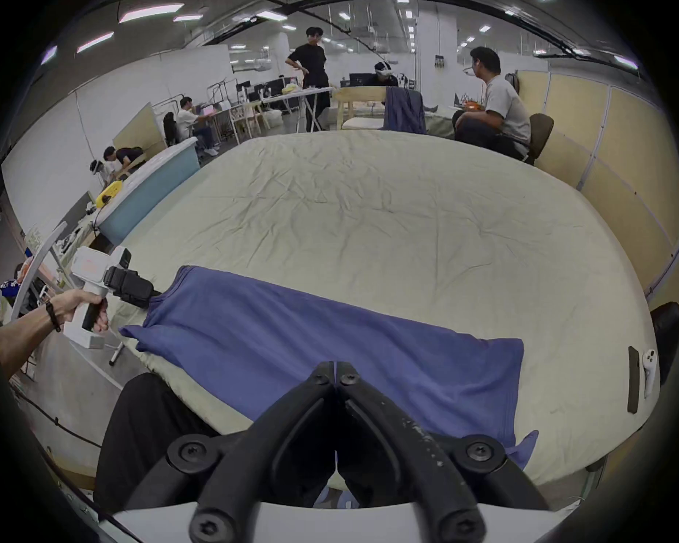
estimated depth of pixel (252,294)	282 mm
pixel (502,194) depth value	443 mm
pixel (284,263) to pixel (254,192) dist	314 mm
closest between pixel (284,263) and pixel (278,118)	pixel (284,263)
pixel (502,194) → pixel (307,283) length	577 mm
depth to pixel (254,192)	522 mm
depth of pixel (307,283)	308 mm
